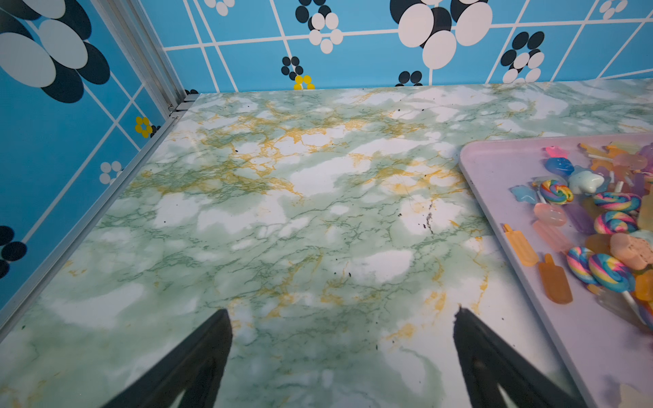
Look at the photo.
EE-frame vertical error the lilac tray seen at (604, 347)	0.063 m down.
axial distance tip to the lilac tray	0.026 m.
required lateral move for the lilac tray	Right.
